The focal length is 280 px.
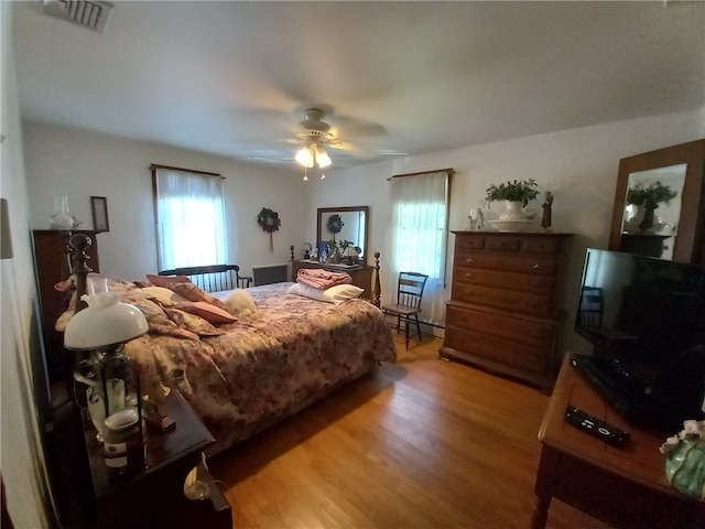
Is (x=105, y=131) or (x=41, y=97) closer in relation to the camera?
(x=41, y=97)

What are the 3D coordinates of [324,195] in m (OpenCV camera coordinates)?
(-0.48, -1.18, 4.85)

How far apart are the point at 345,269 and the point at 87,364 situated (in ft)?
10.2

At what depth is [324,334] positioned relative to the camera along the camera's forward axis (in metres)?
2.23

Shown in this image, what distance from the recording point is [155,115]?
2.44 meters

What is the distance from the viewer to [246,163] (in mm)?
4230

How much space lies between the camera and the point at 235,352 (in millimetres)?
1746

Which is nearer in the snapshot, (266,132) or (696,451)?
(696,451)

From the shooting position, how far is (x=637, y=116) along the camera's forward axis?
2318mm

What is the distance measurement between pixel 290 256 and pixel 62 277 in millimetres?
3039

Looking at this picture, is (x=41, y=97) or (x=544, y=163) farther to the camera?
(x=544, y=163)

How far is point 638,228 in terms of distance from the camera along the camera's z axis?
2070 millimetres

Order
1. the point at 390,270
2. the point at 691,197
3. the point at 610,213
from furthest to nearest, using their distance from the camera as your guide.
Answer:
the point at 390,270
the point at 610,213
the point at 691,197

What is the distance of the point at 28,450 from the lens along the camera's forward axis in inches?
33.5

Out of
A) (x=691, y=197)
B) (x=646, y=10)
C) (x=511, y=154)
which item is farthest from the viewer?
(x=511, y=154)

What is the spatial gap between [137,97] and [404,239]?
10.1 feet

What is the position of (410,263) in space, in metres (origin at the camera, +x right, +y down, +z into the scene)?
(0.79, -0.01, 3.89)

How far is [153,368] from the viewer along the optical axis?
1472 millimetres

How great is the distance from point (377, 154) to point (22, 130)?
3.48 meters

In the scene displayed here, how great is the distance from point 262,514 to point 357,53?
2.45 meters

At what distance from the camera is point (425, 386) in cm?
262

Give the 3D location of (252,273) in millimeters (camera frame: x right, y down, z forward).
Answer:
(-1586, 149, 4508)

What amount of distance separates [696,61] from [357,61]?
184 cm
